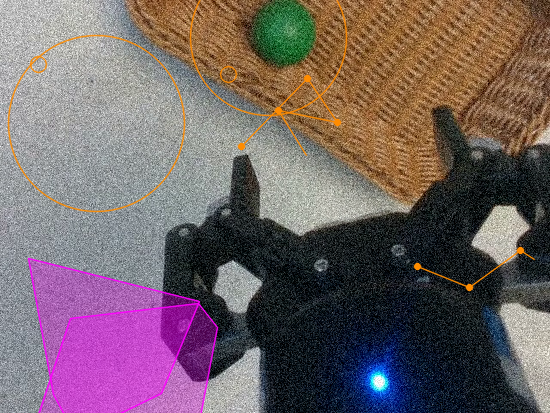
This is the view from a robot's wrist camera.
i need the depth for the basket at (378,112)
41.7 centimetres.
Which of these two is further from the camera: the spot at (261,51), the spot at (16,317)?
The spot at (16,317).
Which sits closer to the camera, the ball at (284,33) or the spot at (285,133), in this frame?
The ball at (284,33).
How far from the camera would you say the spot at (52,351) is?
53.3 centimetres.
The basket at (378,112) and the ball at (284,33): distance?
10.9 centimetres.
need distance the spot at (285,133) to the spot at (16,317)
31.6 centimetres.
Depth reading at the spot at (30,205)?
45.2 centimetres.
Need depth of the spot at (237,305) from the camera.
51.7 centimetres.
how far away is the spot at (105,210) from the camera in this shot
45.8 centimetres.
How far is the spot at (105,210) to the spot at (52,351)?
17.8 centimetres.
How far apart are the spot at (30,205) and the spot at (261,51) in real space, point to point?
24.4 centimetres.
